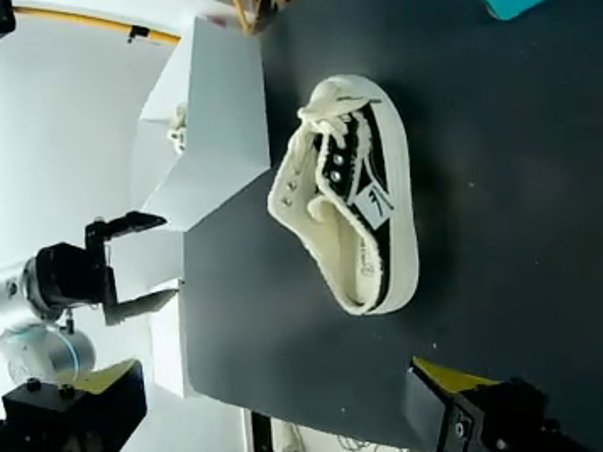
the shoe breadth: 13.7 cm
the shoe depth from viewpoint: 29.6 cm
